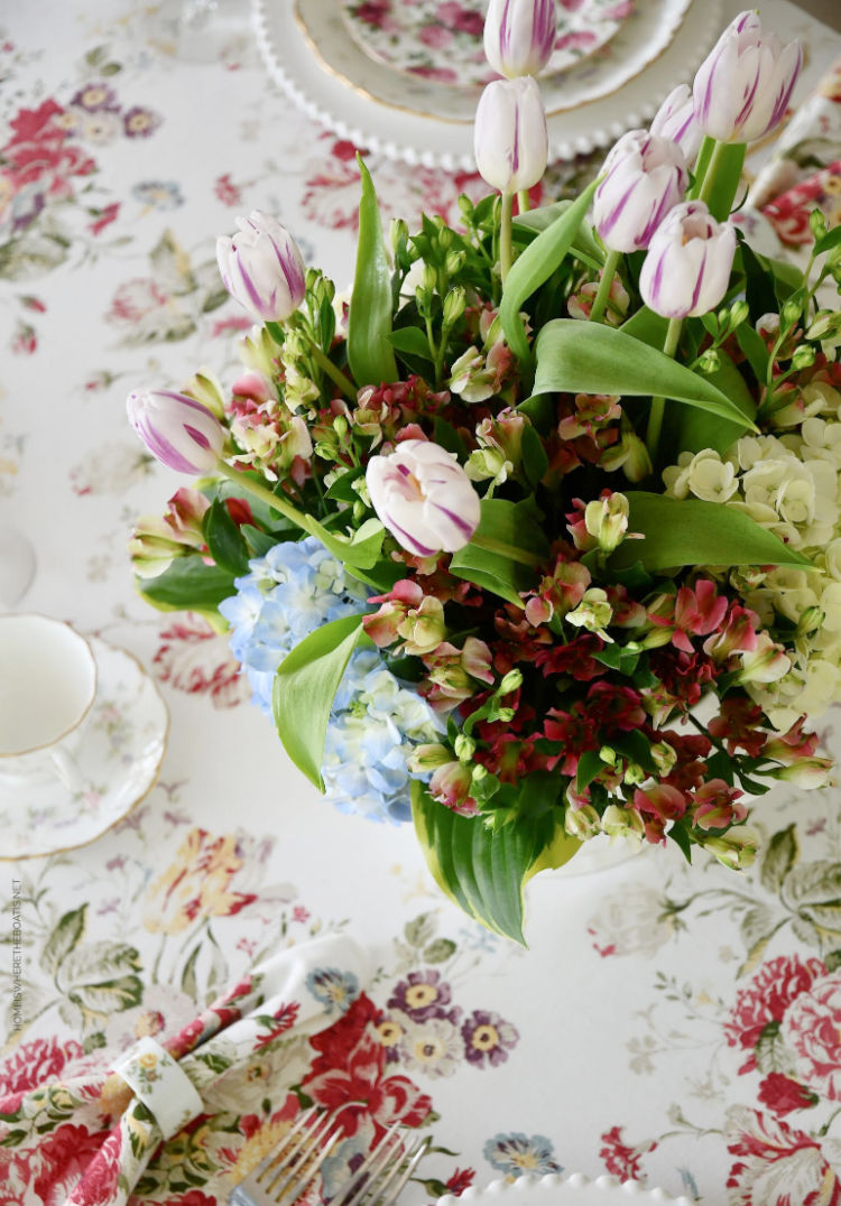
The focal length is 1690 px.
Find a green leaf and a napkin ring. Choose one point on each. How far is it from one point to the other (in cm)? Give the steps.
Green leaf: pixel (369, 296), depth ≈ 76.6 cm
Napkin ring: pixel (159, 1085), depth ≈ 83.1 cm
Offset in the image plane ≈ 39.2 cm
Depth offset = 83.1 - 76.6 = 6.5 cm
Total distance = √(offset in the image plane² + depth offset²) = √(39.2² + 6.5²) = 39.7 cm
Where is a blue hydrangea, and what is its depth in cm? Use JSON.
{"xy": [362, 688], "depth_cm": 74.9}
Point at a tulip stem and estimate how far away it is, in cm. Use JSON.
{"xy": [662, 400], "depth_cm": 73.8}
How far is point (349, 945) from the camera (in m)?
0.896
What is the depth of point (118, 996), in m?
0.912
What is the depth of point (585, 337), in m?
0.693
